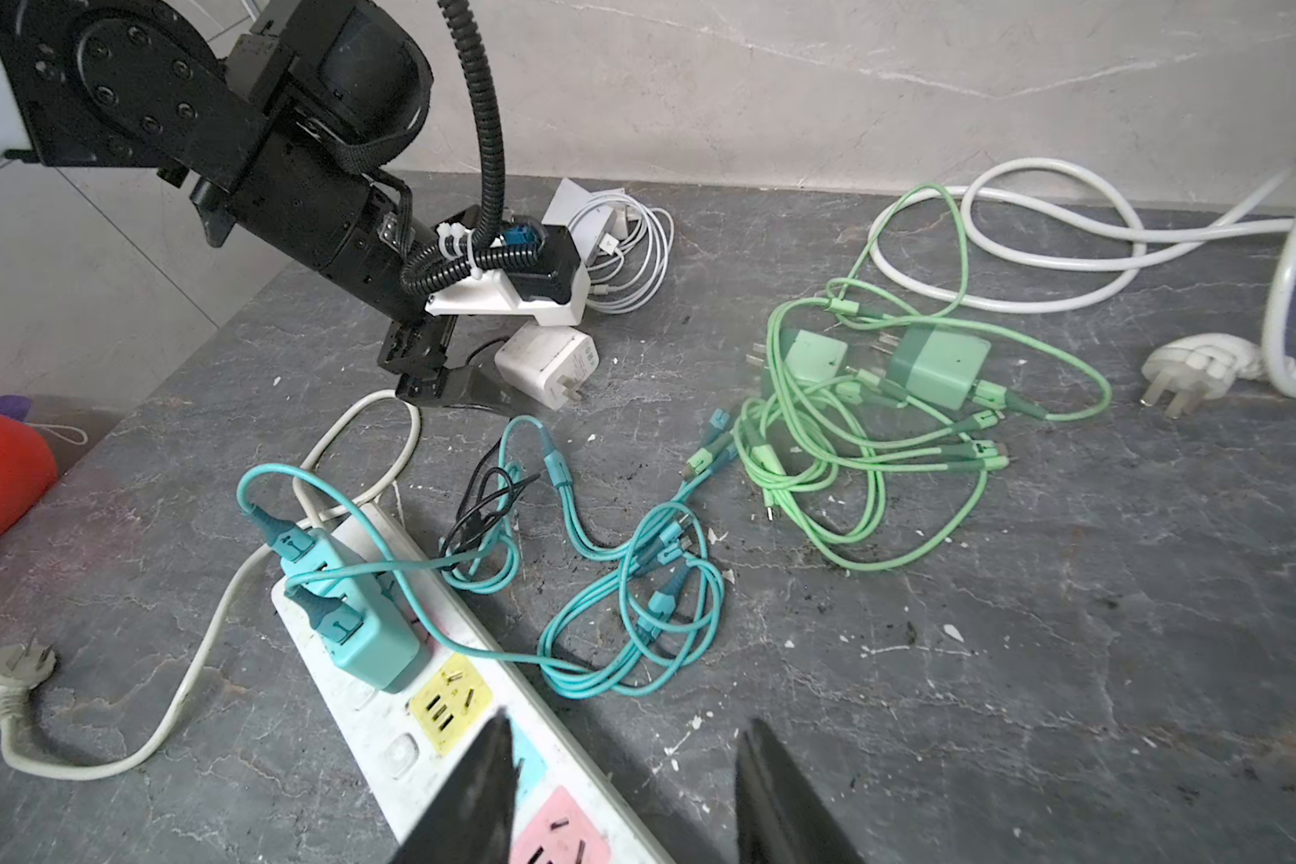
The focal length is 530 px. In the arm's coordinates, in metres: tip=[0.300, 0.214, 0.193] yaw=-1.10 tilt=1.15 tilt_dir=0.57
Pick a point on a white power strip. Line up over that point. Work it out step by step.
White power strip: pixel (394, 755)
Where the gripper would land: (706, 826)
Gap right in the picture ≈ -0.143 m
Gap up in the picture ≈ 0.028 m
Picture right, in the arm's axes = (cos(yaw), sin(yaw)) = (cos(-1.10), sin(-1.10)) = (0.454, -0.891)
Picture up, in the arm's axes = (-sin(yaw), cos(yaw)) = (0.891, 0.454)
Move = gap right × picture right + gap up × picture up = -0.143 × (0.454, -0.891) + 0.028 × (0.891, 0.454) = (-0.040, 0.140) m
New position = tip + move = (0.300, 0.214) + (-0.040, 0.140) = (0.260, 0.354) m
Length of the move = √((-0.040)² + 0.140²) = 0.146 m
Already lined up (within 0.02 m)? 0.146 ≥ 0.02, so no
